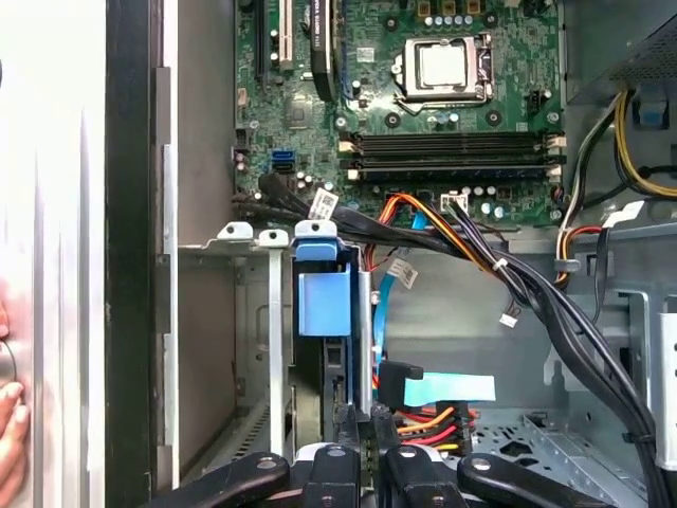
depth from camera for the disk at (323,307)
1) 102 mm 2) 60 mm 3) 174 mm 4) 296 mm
3)
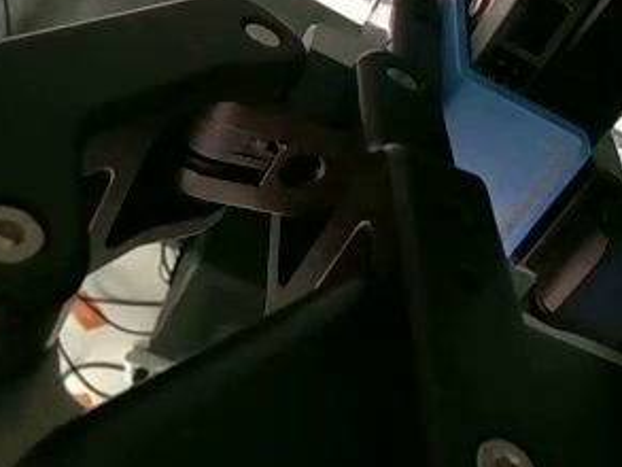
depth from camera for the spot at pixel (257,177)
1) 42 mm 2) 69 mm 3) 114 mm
3)
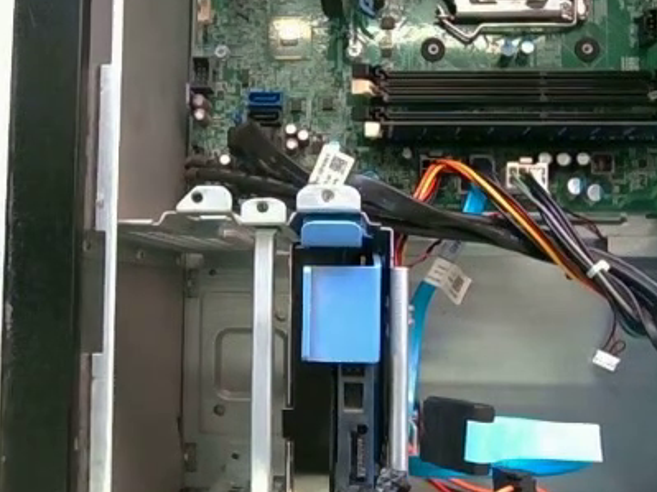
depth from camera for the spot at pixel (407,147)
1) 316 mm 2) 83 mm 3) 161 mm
1)
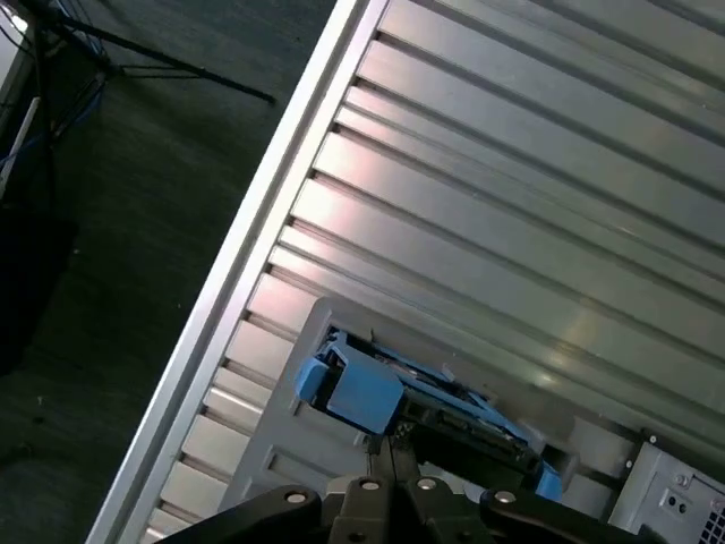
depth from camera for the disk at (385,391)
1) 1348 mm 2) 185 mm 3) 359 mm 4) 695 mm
2)
